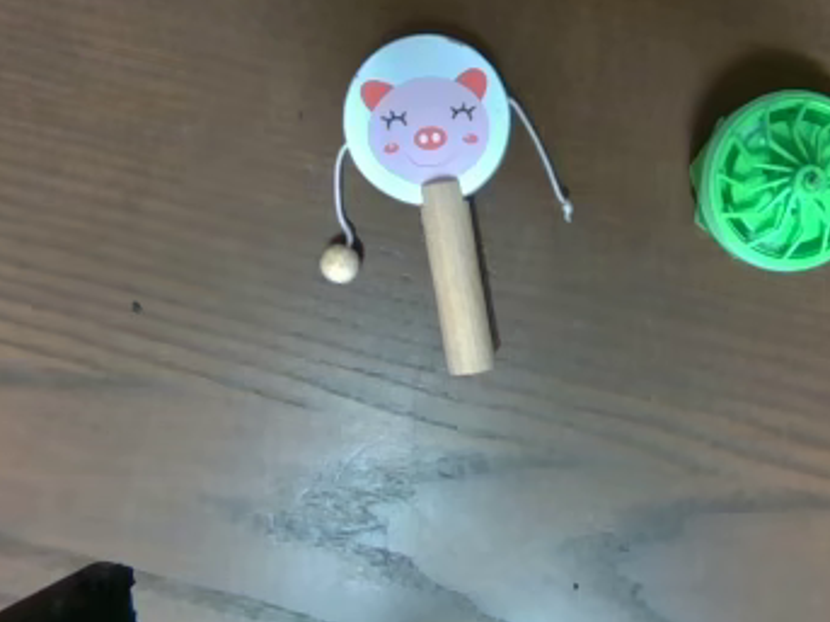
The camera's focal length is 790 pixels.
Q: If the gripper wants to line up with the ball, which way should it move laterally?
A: left
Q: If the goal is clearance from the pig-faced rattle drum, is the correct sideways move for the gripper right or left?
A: right
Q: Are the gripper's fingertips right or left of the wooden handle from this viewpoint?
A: right
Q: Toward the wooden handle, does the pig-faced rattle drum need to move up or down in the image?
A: down
